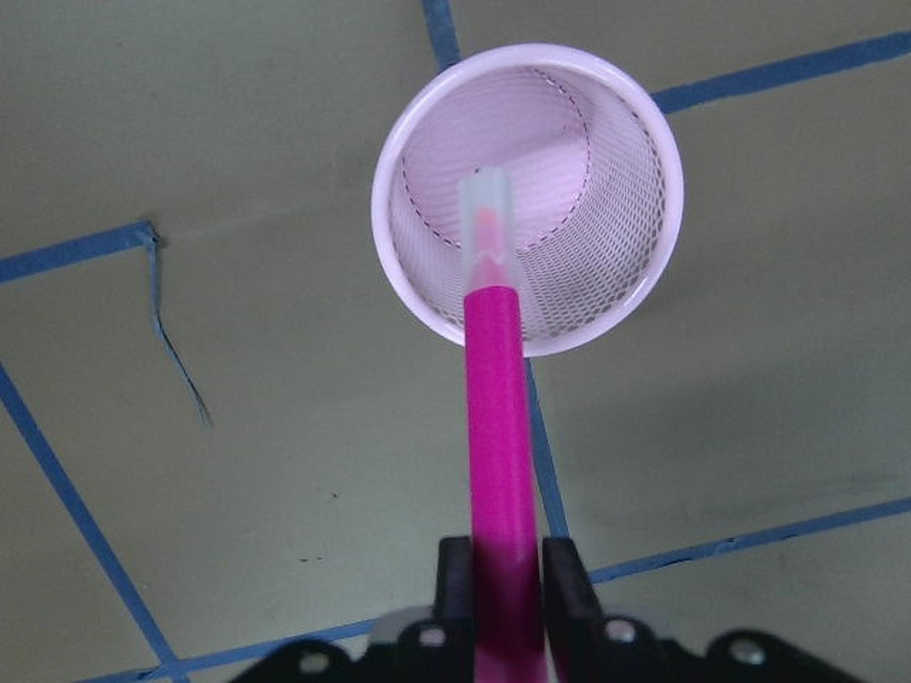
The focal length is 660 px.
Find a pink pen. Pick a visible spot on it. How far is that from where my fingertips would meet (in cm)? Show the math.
Where the fingertips would meet: at (507, 579), depth ≈ 16.0 cm
Pink pen: at (504, 537), depth ≈ 14.3 cm
Ahead = object depth - fingertip depth = 14.3 - 16.0 = -1.7 cm
Right of the fingertips ≈ -0.2 cm
Down from the fingertips ≈ -1.5 cm
Straight-line distance = √(ahead² + right² + down²) = √((-1.7)² + (-0.2)² + (-1.5)²) = 2.3 cm
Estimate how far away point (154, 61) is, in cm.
25.9
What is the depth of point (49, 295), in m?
0.296
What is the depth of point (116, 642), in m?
0.382
